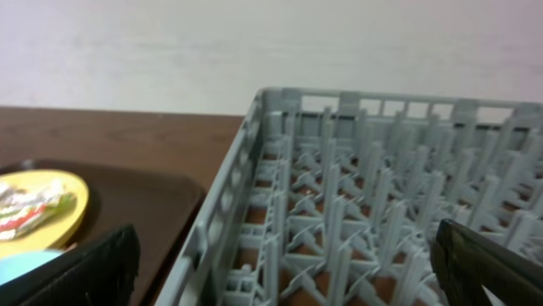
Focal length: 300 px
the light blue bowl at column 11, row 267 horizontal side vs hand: Left
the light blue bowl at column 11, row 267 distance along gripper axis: 0.104 m
